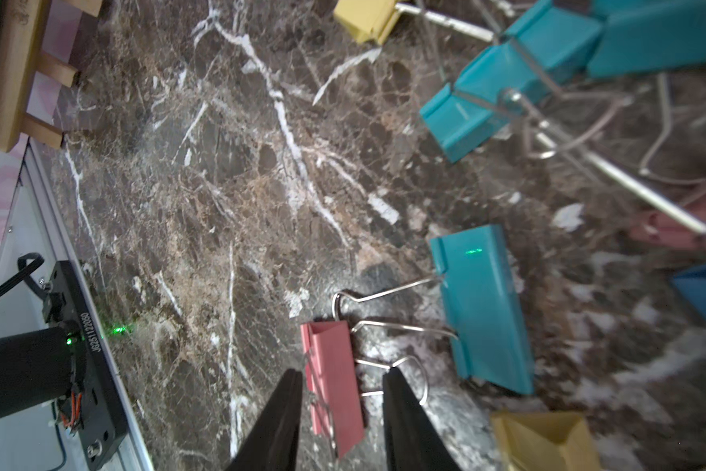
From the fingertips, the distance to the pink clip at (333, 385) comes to 3 centimetres.
